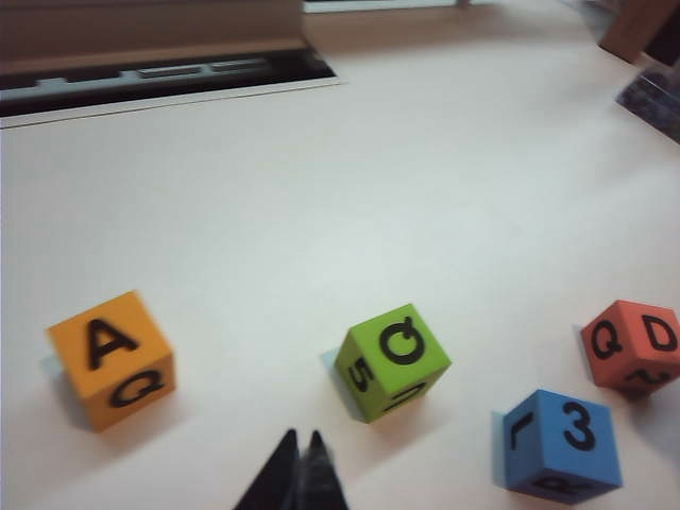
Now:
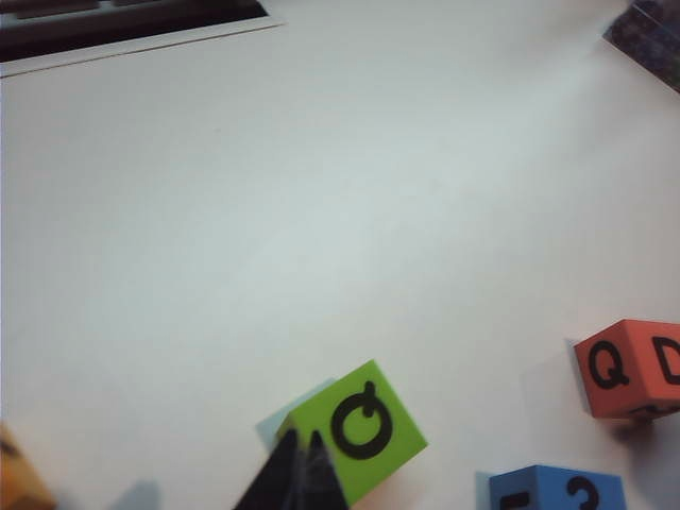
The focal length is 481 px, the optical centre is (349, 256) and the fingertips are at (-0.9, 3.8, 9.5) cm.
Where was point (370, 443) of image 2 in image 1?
[408, 355]
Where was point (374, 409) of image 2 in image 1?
[411, 335]
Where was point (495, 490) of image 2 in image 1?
[507, 423]
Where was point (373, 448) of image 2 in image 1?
[410, 359]
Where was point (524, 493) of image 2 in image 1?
[529, 414]
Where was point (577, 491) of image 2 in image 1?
[571, 411]
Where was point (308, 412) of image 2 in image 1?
[362, 331]
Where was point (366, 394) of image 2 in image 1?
[405, 324]
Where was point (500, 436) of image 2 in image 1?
[514, 388]
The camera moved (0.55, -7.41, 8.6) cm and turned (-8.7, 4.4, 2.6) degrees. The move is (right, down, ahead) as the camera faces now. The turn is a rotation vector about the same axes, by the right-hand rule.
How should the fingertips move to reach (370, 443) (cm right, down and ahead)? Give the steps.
Same point in image 1: (408, 355)
Lens distortion: small
Corrected for the turn = (408, 355) rotated by (8.7, -4.4, -2.6) degrees = (373, 278)
Parallax in y = 278 - 443 = -165 px
Pixels from centre = 278 - 256 = 22 px
Depth = (focal length * move down - pixels from centre * move ahead) / parallax = (481 * (-7.41) - 22 * 8.6) / (-165) = (-3564.21 - 189.2) / (-165) = -3753.41 / (-165) = 22.7 cm
Right of the camera = (x - centre x) * depth / focal length = (370 - 349) * 22.7 / 481 = 1.0 cm
Down from the camera = (y - centre y) * depth / focal length = (443 - 256) * 22.7 / 481 = 8.8 cm
From the fingertips = (right, down, depth) - fingertips = (1.0, 8.8, 22.7) - (-0.9, 3.8, 9.5) = (1.9, 5.0, 13.2) cm
Is that point where the fingertips would close? no
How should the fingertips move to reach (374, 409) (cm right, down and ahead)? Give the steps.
Same point in image 1: (411, 335)
Lens distortion: small
Corrected for the turn = (411, 335) rotated by (8.7, -4.4, -2.6) degrees = (375, 259)
Parallax in y = 259 - 409 = -150 px
Pixels from centre = 259 - 256 = 3 px
Depth = (focal length * move down - pixels from centre * move ahead) / parallax = (481 * (-7.41) - 3 * 8.6) / (-150) = (-3564.21 - 25.8) / (-150) = -3590.01 / (-150) = 23.9 cm
Right of the camera = (x - centre x) * depth / focal length = (374 - 349) * 23.9 / 481 = 1.2 cm
Down from the camera = (y - centre y) * depth / focal length = (409 - 256) * 23.9 / 481 = 7.6 cm
From the fingertips = (right, down, depth) - fingertips = (1.2, 7.6, 23.9) - (-0.9, 3.8, 9.5) = (2.1, 3.8, 14.4) cm
Is that point where the fingertips would close? no
